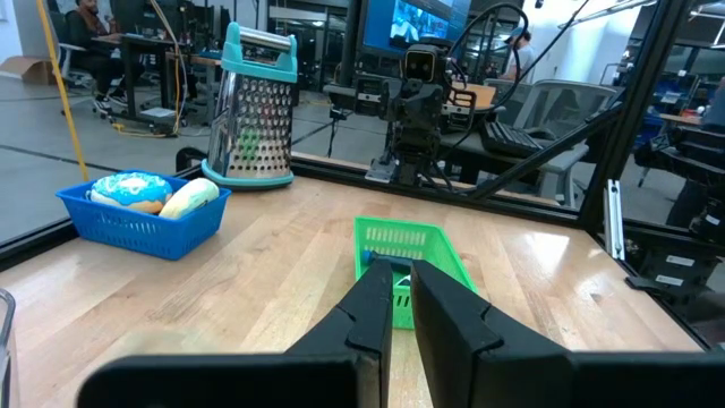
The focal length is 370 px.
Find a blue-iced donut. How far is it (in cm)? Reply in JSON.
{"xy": [129, 188], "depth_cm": 42.5}
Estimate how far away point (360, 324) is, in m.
0.07
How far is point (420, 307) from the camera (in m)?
0.09
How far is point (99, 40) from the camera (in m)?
3.69
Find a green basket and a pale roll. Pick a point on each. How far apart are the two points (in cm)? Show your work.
Green basket: pixel (395, 245), depth ≈ 47.1 cm
Pale roll: pixel (188, 195), depth ≈ 42.5 cm
Difference across the image ≈ 25.2 cm
Depth difference = 47.1 - 42.5 = 4.6 cm
Straight-line distance = sqrt(difference across the image^2 + depth difference^2) = sqrt(25.2^2 + 4.6^2) = 25.6 cm
